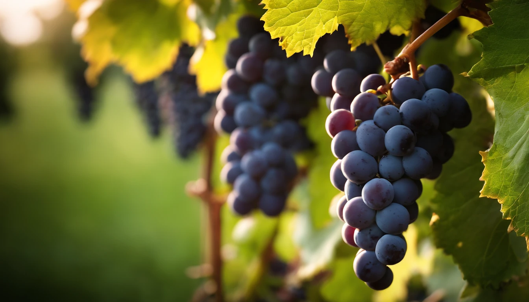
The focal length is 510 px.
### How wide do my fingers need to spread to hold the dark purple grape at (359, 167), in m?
0.015 meters

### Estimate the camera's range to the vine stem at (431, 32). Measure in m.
0.230 meters

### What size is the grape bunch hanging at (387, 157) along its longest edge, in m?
0.094 meters

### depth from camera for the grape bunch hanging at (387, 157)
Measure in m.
0.230 meters

